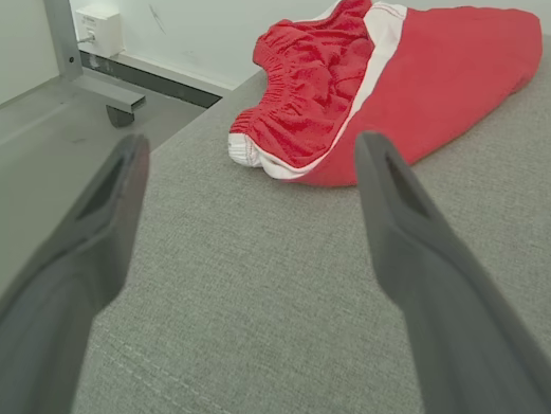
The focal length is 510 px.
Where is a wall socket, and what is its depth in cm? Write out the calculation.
Pixel: (97, 16)
Edges: (95, 4), (102, 56)
Size in the image = √((102 − 95)² + (56 − 4)²) = 52 px
Physical size ≈ 10.9 cm
Distance from the camera = focal length × physical size ÷ size in the image = 510 × 10.9 ÷ 52 = 106.9 cm
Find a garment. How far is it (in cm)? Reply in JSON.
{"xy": [393, 69], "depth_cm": 39.1}
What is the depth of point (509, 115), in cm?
36.1
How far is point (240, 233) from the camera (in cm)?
29.6
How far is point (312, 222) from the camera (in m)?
0.294
